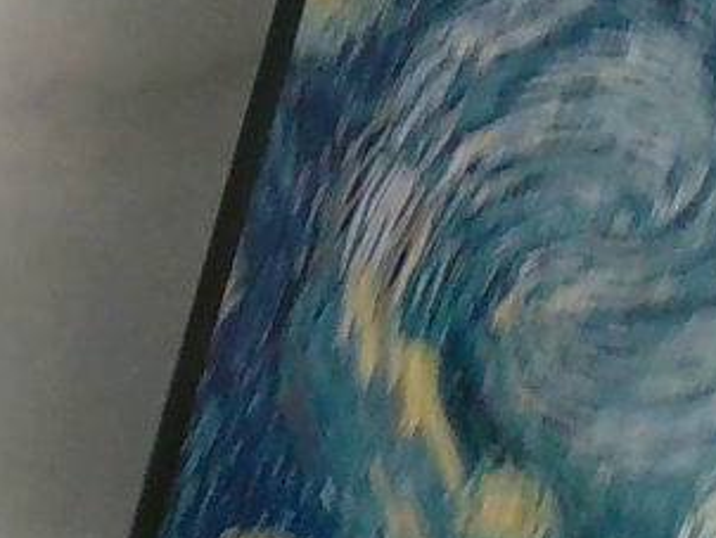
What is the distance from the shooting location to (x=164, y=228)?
0.197m

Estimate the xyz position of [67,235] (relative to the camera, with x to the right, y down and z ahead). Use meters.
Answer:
(-0.059, -0.007, 0.182)

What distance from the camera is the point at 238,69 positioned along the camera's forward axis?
0.202 metres

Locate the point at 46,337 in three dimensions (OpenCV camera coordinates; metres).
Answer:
(-0.064, 0.014, 0.184)

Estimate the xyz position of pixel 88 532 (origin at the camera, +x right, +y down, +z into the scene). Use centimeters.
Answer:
(-6.0, 5.9, 19.9)

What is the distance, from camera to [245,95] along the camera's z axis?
0.670 ft

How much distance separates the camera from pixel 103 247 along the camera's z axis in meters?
0.188

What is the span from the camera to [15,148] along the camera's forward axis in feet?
0.564

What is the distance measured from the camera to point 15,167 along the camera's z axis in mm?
173

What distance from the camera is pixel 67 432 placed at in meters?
0.191

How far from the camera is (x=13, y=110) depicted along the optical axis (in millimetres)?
170

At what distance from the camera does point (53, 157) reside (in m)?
0.177
